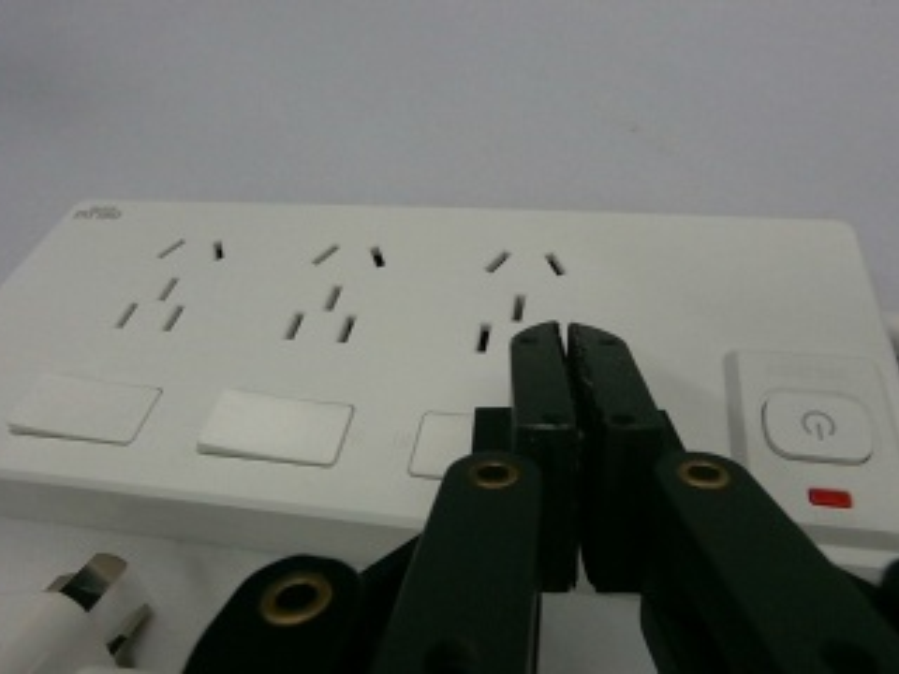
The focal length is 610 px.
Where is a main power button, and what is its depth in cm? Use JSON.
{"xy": [816, 422], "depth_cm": 10.9}
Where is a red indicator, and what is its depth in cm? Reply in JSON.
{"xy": [824, 498], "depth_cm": 10.0}
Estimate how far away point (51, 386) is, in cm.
13.0
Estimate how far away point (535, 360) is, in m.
0.092
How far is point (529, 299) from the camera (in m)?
0.136
